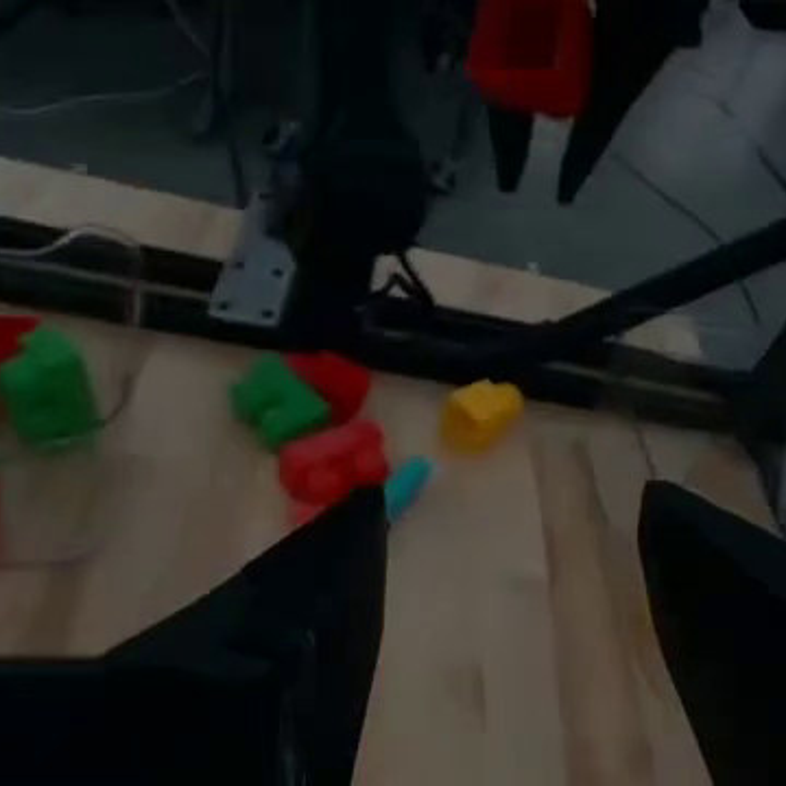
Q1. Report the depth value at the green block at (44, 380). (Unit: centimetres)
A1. Approx. 37.5 centimetres.

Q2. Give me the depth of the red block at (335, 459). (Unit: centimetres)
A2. Approx. 43.0 centimetres.

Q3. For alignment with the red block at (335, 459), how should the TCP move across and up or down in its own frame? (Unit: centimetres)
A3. 8.6 centimetres left, 12.6 centimetres down.

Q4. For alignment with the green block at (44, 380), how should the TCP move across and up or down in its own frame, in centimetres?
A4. 23.2 centimetres left, 6.3 centimetres down.

